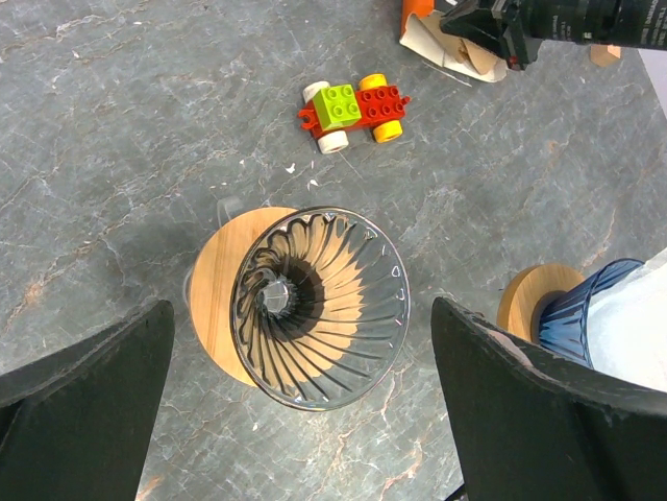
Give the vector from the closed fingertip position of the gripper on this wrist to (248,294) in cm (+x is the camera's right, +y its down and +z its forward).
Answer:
(-3.8, 0.6, 10.9)

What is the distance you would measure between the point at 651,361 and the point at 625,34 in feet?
0.716

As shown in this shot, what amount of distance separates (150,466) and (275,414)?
104mm

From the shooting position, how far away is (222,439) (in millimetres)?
358

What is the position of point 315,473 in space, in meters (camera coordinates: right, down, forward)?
(-0.016, 0.192, 0.387)

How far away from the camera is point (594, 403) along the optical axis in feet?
0.226

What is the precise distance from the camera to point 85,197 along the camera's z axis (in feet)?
1.106

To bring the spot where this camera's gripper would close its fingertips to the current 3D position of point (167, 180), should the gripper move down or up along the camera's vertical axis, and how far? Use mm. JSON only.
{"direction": "up", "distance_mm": 77}

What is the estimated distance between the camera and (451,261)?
0.483 metres

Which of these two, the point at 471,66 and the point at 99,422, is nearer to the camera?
the point at 99,422

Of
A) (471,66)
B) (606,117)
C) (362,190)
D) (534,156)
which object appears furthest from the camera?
(606,117)

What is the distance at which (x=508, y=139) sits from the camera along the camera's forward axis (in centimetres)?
54.4

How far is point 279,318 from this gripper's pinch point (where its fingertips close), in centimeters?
15.6

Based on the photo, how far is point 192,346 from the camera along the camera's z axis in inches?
14.06

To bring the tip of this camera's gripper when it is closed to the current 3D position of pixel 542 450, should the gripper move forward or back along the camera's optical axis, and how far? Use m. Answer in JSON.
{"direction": "back", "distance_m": 0.067}

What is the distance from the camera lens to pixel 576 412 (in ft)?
0.234

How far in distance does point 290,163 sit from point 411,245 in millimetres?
148

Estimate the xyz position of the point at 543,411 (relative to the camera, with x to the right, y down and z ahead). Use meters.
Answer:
(0.037, 0.028, 0.081)

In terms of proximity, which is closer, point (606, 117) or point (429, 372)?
point (429, 372)

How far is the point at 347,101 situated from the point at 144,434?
0.338 m

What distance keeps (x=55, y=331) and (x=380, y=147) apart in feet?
1.095

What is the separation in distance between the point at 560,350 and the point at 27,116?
0.409m

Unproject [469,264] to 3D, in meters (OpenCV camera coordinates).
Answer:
(0.145, 0.015, 0.493)

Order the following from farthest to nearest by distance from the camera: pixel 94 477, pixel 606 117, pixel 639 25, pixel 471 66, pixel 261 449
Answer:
pixel 606 117 → pixel 471 66 → pixel 261 449 → pixel 639 25 → pixel 94 477

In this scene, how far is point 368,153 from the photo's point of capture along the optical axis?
0.455 metres

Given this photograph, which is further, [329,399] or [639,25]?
[639,25]

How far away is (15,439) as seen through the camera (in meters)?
0.065
